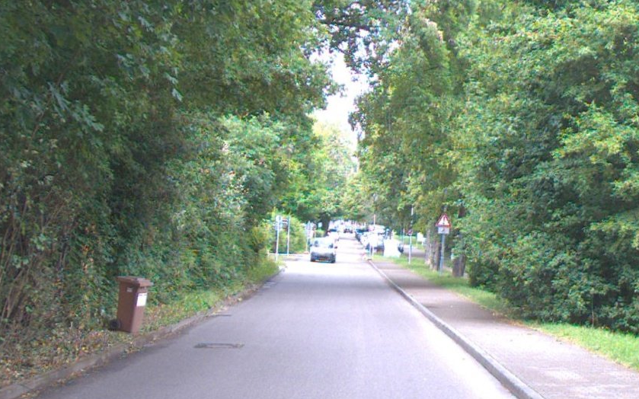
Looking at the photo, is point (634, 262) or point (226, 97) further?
point (634, 262)

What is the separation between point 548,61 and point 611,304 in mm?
5581

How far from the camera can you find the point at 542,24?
86.6 ft

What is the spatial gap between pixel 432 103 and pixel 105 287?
1102 inches

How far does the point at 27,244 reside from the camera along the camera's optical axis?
54.7 ft

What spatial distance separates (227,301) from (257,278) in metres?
14.8

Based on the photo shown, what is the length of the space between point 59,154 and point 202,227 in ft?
36.6

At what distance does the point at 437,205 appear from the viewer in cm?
5757

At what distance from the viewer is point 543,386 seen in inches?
564

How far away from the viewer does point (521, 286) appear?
103 feet

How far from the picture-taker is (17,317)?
52.4 ft

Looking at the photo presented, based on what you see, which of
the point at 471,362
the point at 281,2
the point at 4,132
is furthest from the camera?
the point at 471,362

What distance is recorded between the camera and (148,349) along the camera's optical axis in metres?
20.1

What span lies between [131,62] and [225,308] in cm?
1930

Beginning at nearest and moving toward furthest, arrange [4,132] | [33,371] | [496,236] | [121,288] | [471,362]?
[4,132], [33,371], [471,362], [121,288], [496,236]

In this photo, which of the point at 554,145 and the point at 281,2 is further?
the point at 554,145

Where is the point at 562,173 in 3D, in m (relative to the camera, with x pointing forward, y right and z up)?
(27.31, 5.44, 0.56)

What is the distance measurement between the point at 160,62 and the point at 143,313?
24.7 feet

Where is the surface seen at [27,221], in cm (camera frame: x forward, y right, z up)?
(1571, -362, -27)

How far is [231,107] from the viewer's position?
71.4 feet

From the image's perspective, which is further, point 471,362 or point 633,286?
point 633,286

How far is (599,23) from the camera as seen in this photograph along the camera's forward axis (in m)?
25.9

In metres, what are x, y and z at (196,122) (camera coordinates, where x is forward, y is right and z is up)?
(23.32, -2.26, 1.37)
